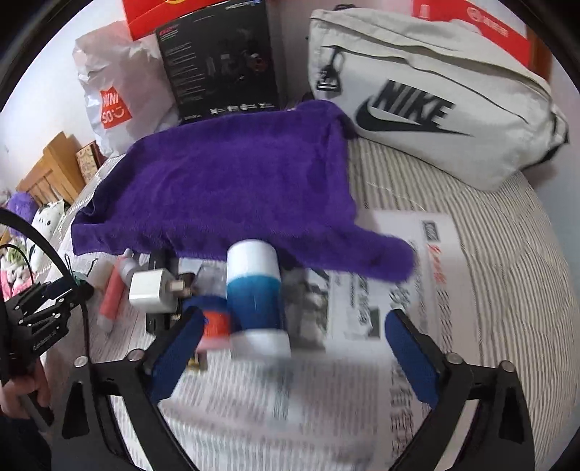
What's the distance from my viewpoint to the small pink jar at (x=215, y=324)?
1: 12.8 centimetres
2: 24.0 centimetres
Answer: 1
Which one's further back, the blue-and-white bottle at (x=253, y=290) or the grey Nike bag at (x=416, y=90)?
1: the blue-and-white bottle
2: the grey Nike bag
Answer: 2
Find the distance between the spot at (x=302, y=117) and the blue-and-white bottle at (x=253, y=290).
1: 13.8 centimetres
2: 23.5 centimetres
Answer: 2
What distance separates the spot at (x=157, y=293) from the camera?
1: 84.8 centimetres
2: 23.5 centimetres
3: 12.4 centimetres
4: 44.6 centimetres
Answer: 3
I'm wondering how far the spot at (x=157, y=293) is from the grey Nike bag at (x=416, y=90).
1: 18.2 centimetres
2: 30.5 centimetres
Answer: 2
